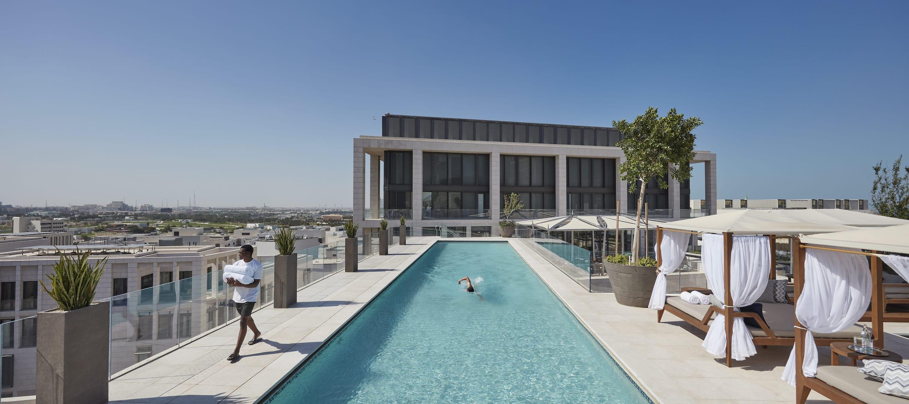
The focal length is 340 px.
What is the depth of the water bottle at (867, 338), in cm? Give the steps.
Opposite edges: (867, 326), (867, 354)
Real size ≈ 30.5 cm
Size in the image = 354 - 326 = 28 px
Depth = focal length × real size / size in the image = 340 × 30.5 / 28 = 370.4 cm
